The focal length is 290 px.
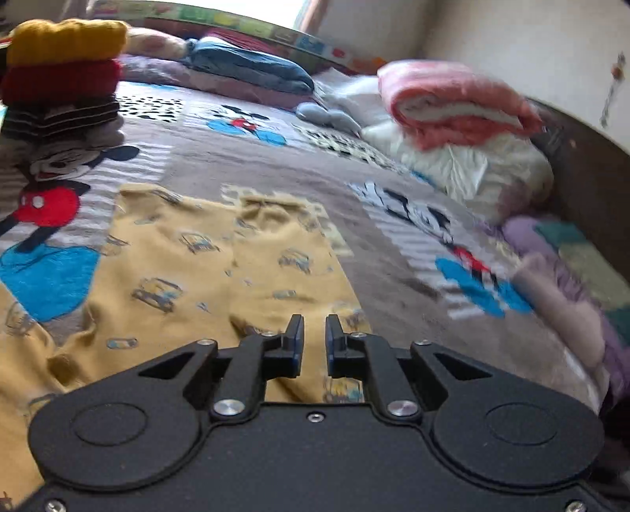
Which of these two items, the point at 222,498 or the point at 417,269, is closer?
the point at 222,498

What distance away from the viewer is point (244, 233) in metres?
0.27

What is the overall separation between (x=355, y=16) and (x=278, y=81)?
826 millimetres

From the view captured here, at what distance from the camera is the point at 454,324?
276mm

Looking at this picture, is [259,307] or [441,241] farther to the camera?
[441,241]

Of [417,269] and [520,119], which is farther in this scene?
[520,119]

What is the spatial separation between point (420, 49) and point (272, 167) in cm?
180.4

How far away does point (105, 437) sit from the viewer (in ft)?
0.13

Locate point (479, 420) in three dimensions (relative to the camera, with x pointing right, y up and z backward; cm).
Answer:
(3.6, -3.7, -5.1)

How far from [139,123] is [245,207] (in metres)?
0.34

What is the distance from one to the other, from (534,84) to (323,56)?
1.14 meters

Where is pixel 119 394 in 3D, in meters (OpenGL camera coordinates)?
(-0.050, -0.035, -0.056)

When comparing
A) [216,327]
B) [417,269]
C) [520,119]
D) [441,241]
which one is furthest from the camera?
[520,119]

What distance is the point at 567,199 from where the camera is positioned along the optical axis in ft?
2.45

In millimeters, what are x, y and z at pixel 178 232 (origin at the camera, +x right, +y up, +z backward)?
(-117, 18, -228)

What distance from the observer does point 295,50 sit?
132.7 centimetres

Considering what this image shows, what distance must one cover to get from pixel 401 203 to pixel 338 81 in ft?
3.67

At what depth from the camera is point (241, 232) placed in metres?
0.27

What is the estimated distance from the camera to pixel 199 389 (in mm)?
71

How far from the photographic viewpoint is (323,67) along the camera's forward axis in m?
1.44

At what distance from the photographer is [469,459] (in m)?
0.04

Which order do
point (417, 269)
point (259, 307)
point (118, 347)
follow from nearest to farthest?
1. point (118, 347)
2. point (259, 307)
3. point (417, 269)

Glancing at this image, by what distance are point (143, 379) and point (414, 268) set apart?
0.32 metres
